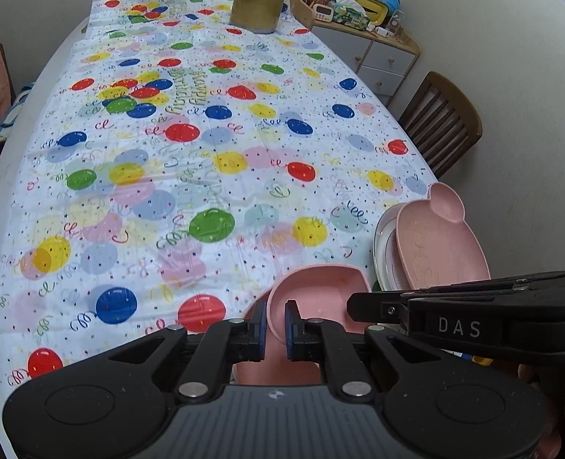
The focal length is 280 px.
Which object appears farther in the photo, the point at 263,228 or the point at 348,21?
the point at 348,21

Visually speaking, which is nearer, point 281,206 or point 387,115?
point 281,206

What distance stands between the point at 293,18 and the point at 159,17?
46.6 cm

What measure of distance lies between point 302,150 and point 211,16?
1.944ft

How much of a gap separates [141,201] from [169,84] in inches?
10.43

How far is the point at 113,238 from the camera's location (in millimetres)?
264

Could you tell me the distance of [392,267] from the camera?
0.323 m

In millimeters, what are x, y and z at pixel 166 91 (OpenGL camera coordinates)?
(-195, 238, -407)

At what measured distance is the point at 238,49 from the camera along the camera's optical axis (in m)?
0.545

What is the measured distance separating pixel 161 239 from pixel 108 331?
113 mm

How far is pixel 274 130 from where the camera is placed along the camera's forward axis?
0.417m

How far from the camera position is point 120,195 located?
0.291 metres

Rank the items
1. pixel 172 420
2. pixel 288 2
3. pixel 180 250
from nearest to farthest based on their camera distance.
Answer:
pixel 172 420 < pixel 180 250 < pixel 288 2

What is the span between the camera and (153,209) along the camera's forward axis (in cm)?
29.6

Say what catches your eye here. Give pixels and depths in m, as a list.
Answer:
- pink bowl [315,290]: 0.174 m
- balloon-print tablecloth [203,171]: 0.339 m
- wooden chair [445,118]: 0.953 m
- pink bear-eared plate [438,246]: 0.356 m

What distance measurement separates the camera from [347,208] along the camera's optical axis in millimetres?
374

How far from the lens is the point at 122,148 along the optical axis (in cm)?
32.7

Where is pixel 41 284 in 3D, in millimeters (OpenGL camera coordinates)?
(-258, -56, -211)
